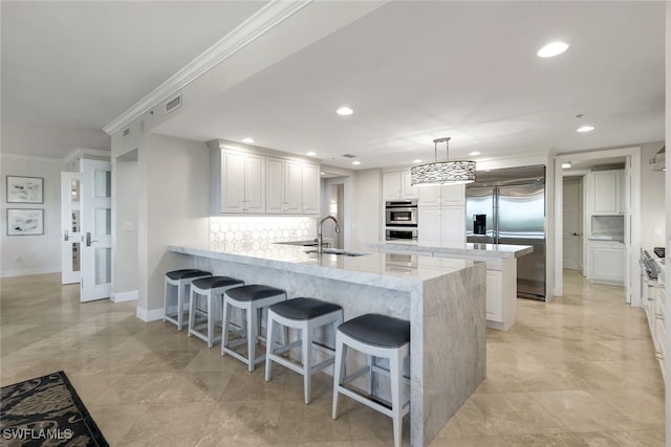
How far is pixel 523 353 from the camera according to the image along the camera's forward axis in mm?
3047

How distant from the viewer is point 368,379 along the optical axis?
2316 mm

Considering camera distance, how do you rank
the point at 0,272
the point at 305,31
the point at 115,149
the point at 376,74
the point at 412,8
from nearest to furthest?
the point at 412,8 < the point at 305,31 < the point at 376,74 < the point at 115,149 < the point at 0,272

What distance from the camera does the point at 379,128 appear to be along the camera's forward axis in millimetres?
3814

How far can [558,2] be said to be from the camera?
1612 millimetres

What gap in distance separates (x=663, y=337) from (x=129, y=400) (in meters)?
3.99

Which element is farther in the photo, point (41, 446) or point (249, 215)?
point (249, 215)

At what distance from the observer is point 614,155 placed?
192 inches

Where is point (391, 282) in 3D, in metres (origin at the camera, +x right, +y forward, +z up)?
(0.32, 1.85, -0.33)

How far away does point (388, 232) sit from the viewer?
6953 mm

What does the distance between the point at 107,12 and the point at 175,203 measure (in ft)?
7.86

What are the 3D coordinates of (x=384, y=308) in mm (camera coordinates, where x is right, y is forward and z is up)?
(339, 2260, -590)

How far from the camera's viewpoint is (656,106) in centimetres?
309

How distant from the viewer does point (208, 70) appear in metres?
2.80

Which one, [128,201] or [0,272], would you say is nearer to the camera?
[128,201]

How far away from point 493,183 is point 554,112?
2343 mm

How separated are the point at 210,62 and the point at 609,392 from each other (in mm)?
3998

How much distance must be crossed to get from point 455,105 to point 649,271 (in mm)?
2367

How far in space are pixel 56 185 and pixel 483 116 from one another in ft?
28.9

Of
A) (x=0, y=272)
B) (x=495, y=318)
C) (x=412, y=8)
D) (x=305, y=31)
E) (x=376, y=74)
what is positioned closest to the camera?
(x=412, y=8)

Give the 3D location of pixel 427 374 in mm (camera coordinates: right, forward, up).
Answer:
(509, 1806, -838)

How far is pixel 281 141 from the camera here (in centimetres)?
452

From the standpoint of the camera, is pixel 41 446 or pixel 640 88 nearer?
pixel 41 446
